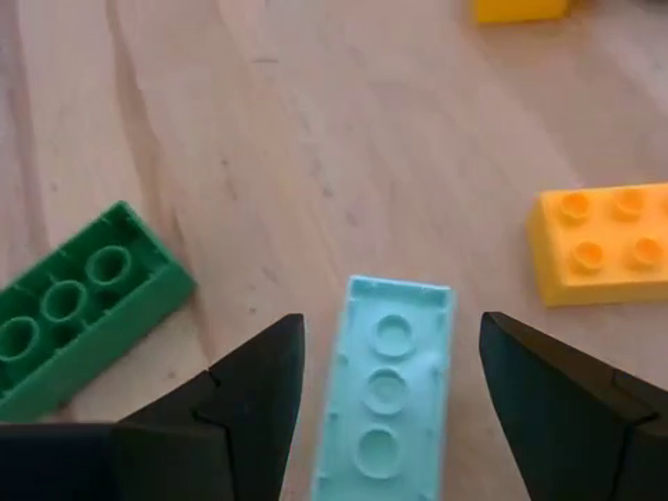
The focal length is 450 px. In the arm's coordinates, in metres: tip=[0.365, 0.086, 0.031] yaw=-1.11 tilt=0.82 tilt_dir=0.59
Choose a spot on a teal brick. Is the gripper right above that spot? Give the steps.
Teal brick: pixel (377, 461)
Going straight down, the gripper lands at: (394, 353)
Gap right in the picture ≈ -0.006 m
Gap up in the picture ≈ -0.028 m
Picture right, in the arm's axes = (cos(yaw), sin(yaw)) = (cos(-1.11), sin(-1.11)) = (0.445, -0.896)
Picture up, in the arm's axes = (-sin(yaw), cos(yaw)) = (0.896, 0.445)
Move = gap right × picture right + gap up × picture up = -0.006 × (0.445, -0.896) + (-0.028) × (0.896, 0.445) = (-0.028, -0.007) m
Goal = tip + move = (0.365, 0.086) + (-0.028, -0.007) = (0.337, 0.079) m
Length of the move = √((-0.028)² + (-0.007)²) = 0.029 m
Lined up (within 0.02 m)? 0.029 ≥ 0.02, so no
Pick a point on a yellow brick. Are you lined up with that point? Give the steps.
Yellow brick: pixel (646, 242)
Going straight down, the gripper lands at: (394, 353)
Gap right in the picture ≈ 0.074 m
Gap up in the picture ≈ 0.029 m
Picture right, in the arm's axes = (cos(yaw), sin(yaw)) = (cos(-1.11), sin(-1.11)) = (0.445, -0.896)
Picture up, in the arm's axes = (-sin(yaw), cos(yaw)) = (0.896, 0.445)
Move = gap right × picture right + gap up × picture up = 0.074 × (0.445, -0.896) + 0.029 × (0.896, 0.445) = (0.059, -0.053) m
Goal = tip + move = (0.365, 0.086) + (0.059, -0.053) = (0.424, 0.033) m
Length of the move = √(0.059² + (-0.053)²) = 0.079 m
Lined up (within 0.02 m)? 0.079 ≥ 0.02, so no
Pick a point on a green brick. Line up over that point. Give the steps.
Green brick: pixel (43, 336)
Going straight down, the gripper lands at: (394, 353)
Gap right in the picture ≈ -0.100 m
Gap up in the picture ≈ 0.004 m
Picture right, in the arm's axes = (cos(yaw), sin(yaw)) = (cos(-1.11), sin(-1.11)) = (0.445, -0.896)
Picture up, in the arm's axes = (-sin(yaw), cos(yaw)) = (0.896, 0.445)
Move = gap right × picture right + gap up × picture up = -0.100 × (0.445, -0.896) + 0.004 × (0.896, 0.445) = (-0.041, 0.091) m
Goal = tip + move = (0.365, 0.086) + (-0.041, 0.091) = (0.324, 0.177) m
Length of the move = √((-0.041)² + 0.091²) = 0.100 m
Lined up before moving (within 0.02 m)? 0.100 ≥ 0.02, so no
